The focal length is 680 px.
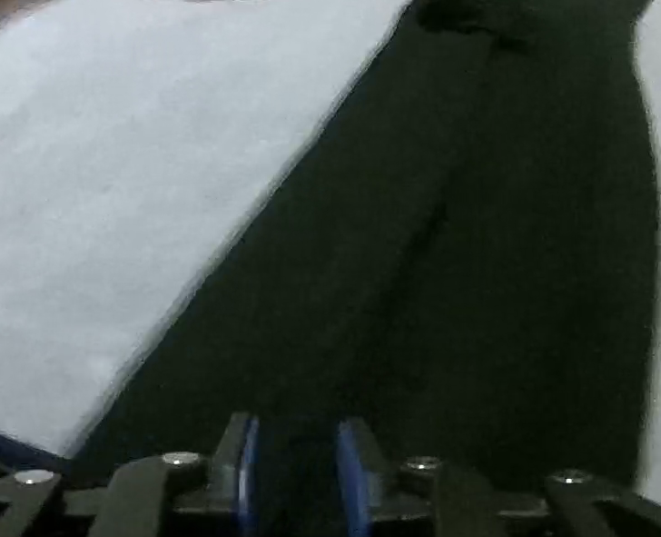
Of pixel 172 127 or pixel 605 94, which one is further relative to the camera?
pixel 172 127

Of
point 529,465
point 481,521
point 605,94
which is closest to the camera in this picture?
point 481,521

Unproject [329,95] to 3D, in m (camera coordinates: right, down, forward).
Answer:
(0.000, -0.111, 0.425)

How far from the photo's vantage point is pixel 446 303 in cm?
24.6

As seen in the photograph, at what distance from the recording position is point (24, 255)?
329 millimetres

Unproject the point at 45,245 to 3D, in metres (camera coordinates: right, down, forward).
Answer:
(-0.150, -0.012, 0.334)

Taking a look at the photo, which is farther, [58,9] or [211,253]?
[58,9]

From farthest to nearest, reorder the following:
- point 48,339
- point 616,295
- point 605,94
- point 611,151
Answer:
point 605,94, point 611,151, point 48,339, point 616,295

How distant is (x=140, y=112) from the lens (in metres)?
0.456

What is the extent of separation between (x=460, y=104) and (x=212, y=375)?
8.55 inches

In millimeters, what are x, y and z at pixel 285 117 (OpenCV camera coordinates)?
(-27, -93, 409)

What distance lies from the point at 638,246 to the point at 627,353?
0.194ft

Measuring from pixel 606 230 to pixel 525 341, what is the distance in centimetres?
7.4

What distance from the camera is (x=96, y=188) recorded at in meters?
0.374

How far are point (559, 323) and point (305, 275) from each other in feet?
0.333

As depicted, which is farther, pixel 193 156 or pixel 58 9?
pixel 58 9

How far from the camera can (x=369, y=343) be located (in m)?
0.234

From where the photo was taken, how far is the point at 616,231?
0.263 m

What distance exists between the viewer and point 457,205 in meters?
0.291

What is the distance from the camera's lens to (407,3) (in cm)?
54.4

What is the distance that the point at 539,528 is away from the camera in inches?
3.19

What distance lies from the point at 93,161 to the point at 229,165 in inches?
3.93
